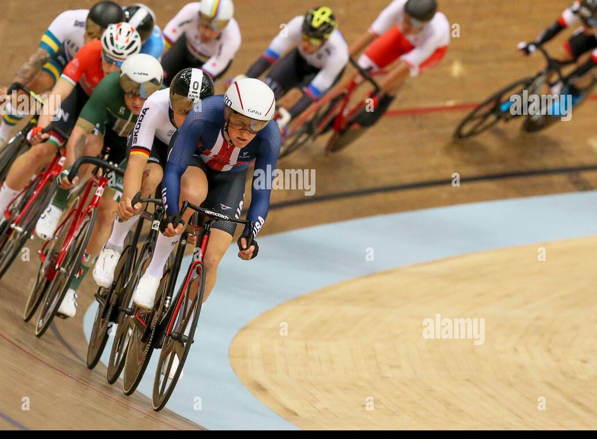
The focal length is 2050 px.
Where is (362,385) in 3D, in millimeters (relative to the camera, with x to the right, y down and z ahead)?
(304, 792, 9820)

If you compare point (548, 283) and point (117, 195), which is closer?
point (117, 195)

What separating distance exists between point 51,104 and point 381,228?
4.40 metres

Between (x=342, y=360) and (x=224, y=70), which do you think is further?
(x=224, y=70)

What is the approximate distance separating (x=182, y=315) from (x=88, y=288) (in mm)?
3181

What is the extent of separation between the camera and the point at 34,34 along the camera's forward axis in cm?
1527

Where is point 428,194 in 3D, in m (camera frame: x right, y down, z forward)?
(0.93, -0.18, 14.73)

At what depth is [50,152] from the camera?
32.9ft

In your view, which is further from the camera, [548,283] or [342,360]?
[548,283]

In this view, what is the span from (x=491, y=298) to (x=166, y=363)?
13.4ft

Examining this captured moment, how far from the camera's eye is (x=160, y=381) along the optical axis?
27.6 feet

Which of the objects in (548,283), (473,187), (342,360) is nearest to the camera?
(342,360)

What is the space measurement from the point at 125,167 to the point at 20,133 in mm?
1776

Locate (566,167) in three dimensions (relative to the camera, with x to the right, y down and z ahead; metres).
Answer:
(2.08, -0.40, 15.93)

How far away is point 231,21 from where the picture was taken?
13.0m

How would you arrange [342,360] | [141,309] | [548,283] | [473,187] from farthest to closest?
[473,187]
[548,283]
[342,360]
[141,309]

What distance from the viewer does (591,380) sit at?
33.3 ft

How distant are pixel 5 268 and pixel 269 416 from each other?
70.9 inches

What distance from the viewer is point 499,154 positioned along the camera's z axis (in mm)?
15993

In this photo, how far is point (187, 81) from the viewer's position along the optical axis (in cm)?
829

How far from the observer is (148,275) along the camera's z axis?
8.22 meters

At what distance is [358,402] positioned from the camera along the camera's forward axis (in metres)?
9.34

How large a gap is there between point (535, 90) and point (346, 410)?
6.91m
